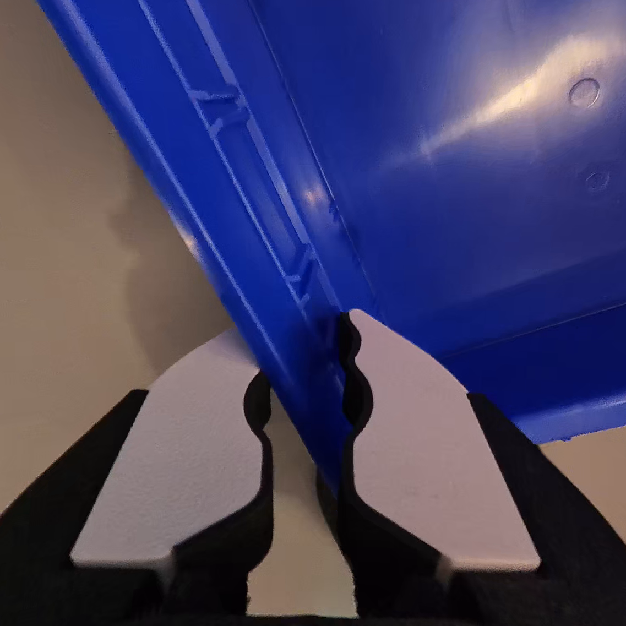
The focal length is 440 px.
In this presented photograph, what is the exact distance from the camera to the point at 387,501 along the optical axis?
0.228 ft

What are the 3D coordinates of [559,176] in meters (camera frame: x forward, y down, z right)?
(0.169, -0.049, 0.091)

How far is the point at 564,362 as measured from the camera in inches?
6.94

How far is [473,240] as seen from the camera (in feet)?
0.598

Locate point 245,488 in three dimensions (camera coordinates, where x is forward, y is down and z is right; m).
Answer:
(0.071, 0.029, -0.011)

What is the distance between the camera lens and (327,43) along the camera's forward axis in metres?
0.158

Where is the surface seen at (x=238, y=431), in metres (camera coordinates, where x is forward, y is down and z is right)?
(0.083, 0.023, -0.014)

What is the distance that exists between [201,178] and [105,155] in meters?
0.115

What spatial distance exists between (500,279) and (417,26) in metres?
0.098

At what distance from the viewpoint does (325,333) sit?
0.135 meters

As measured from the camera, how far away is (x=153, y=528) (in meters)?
0.064

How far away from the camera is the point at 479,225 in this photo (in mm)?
180

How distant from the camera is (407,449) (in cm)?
8.0

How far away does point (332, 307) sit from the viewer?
0.479ft
